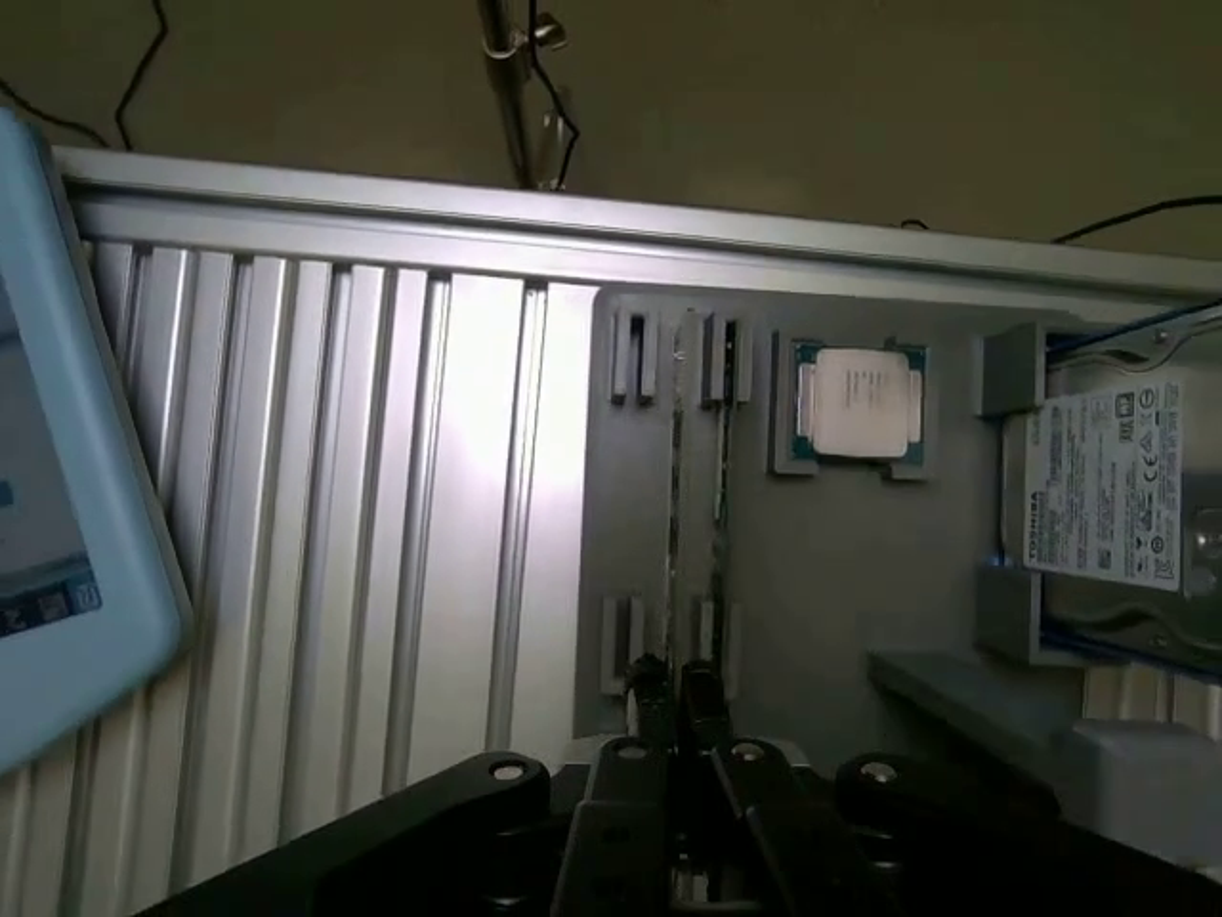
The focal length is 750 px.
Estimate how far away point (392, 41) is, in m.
1.169
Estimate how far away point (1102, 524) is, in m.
0.239
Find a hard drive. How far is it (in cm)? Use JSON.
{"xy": [1110, 469], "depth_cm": 23.7}
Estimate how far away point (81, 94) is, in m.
1.136
